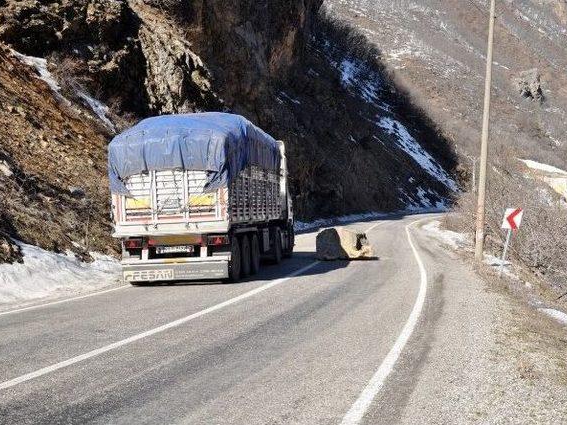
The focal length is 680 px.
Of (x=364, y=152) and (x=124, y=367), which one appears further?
(x=364, y=152)

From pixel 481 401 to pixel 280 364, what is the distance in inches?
82.1

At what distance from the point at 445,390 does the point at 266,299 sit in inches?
229

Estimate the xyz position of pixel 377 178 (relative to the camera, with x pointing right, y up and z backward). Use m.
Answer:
(9.13, 3.31, -65.83)

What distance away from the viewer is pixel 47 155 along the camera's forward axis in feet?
68.6

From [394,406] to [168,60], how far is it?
2879 cm

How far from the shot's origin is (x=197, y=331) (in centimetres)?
867

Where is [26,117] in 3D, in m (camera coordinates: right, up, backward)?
(-8.46, 3.13, -22.26)

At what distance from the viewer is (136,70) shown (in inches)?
1228

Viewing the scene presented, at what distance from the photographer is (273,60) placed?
52.3m

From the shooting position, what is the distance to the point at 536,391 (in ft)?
20.3

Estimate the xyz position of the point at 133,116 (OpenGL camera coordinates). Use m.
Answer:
(-6.62, 4.24, -29.86)

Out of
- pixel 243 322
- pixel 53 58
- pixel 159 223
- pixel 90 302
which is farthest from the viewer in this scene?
pixel 53 58

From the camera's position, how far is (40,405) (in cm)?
544

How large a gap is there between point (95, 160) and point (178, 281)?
954 centimetres

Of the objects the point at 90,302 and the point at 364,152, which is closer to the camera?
the point at 90,302

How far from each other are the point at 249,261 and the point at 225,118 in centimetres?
335

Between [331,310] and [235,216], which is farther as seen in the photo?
[235,216]

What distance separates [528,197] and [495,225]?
2031 mm

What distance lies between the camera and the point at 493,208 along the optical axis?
25.9 metres

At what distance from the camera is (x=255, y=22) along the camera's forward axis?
4556cm

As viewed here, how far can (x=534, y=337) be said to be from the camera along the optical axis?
8.84 meters

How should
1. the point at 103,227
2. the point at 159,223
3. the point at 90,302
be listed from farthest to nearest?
the point at 103,227
the point at 159,223
the point at 90,302
